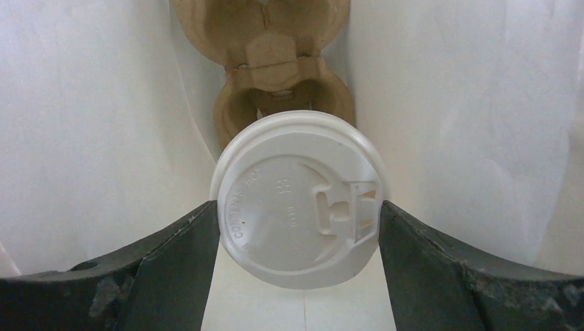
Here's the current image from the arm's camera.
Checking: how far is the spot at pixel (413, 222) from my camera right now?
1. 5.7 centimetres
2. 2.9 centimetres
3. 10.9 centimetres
3
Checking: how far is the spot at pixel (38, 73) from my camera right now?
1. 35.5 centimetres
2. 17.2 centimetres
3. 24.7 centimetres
3
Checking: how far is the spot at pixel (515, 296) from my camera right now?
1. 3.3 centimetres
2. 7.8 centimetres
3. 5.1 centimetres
3
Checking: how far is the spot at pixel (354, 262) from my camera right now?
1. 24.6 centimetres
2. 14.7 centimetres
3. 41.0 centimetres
2
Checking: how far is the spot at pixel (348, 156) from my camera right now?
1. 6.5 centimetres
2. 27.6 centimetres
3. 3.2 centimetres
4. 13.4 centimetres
4
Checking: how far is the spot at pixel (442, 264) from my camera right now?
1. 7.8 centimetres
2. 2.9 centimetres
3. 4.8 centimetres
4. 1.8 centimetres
1
